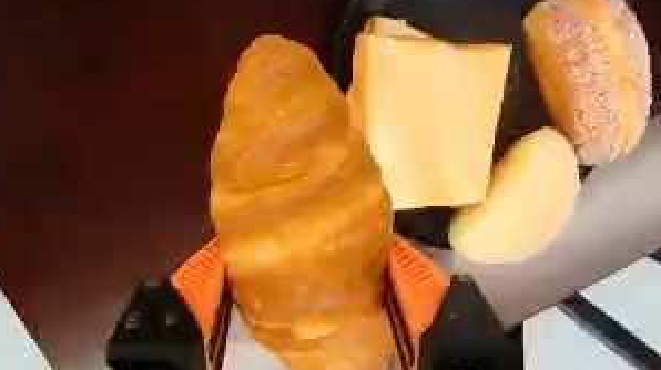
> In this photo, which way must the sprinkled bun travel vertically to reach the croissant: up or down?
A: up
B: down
B: down
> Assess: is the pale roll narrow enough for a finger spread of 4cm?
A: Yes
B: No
B: No
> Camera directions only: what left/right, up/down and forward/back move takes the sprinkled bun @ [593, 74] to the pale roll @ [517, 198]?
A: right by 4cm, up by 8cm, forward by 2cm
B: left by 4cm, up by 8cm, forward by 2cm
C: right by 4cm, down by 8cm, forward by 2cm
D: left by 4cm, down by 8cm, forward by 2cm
D: left by 4cm, down by 8cm, forward by 2cm
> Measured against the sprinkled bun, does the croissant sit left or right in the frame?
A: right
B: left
B: left
